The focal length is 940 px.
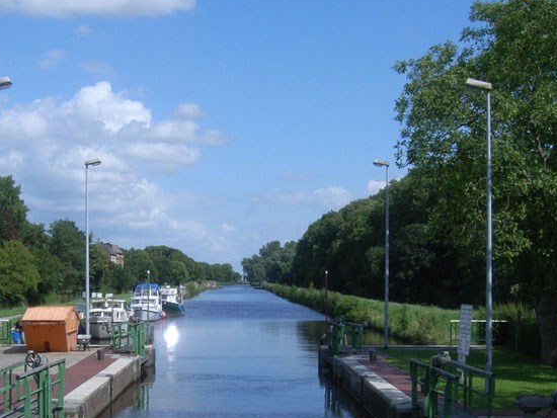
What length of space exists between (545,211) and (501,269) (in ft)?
29.2

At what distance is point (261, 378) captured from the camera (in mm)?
31112

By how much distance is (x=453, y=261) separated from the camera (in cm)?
7271

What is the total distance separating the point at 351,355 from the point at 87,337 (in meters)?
9.48

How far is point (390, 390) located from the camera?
2317 cm

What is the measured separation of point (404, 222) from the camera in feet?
260

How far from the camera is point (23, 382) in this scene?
58.0ft

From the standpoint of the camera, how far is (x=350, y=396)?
26.9 meters

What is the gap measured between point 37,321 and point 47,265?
44152mm

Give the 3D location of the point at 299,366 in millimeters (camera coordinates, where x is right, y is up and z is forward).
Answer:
(791, -6043, 35405)

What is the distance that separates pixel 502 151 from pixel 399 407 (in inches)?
301

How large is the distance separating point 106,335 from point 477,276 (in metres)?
27.5

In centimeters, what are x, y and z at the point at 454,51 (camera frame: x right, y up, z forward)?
(564, 503, 3082)

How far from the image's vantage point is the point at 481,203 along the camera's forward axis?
25.8 meters

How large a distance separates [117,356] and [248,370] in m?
5.27

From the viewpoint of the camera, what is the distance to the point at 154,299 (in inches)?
2609

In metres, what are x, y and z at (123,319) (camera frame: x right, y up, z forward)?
(-7.41, -5.27, 44.14)

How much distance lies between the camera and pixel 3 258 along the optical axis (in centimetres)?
6515
